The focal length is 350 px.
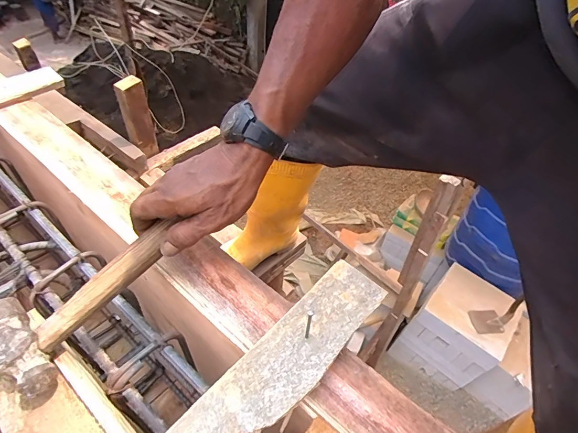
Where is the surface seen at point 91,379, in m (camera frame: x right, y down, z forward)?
(-0.169, 0.139, 0.300)

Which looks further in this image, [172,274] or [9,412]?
[172,274]

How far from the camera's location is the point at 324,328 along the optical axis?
322 millimetres

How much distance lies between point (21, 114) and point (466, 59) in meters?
0.63

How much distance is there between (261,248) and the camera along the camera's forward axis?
0.82m

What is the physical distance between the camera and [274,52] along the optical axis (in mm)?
313

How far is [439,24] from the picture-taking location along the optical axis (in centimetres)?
36.8

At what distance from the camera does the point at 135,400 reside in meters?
0.33

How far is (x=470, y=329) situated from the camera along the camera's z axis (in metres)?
2.50

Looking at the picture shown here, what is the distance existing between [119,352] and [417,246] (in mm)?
1882

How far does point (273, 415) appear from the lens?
27.1cm

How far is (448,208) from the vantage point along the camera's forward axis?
78.57 inches

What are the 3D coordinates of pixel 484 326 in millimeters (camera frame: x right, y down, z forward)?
(1383, 782, 2486)

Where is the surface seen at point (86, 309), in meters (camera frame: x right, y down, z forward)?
(-0.175, 0.080, 0.303)

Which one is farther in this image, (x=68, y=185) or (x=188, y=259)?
(x=68, y=185)

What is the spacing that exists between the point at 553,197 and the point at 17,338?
17.97 inches

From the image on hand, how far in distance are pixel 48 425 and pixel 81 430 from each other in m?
0.03

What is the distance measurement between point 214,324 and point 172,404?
1.350 feet

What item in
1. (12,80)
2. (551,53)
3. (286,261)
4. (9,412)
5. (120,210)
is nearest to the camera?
(9,412)

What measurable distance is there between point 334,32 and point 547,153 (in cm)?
21.4

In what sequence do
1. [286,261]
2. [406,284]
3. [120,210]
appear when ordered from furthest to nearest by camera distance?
[406,284] → [286,261] → [120,210]

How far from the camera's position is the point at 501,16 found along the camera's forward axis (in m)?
0.35

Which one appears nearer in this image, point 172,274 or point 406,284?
point 172,274
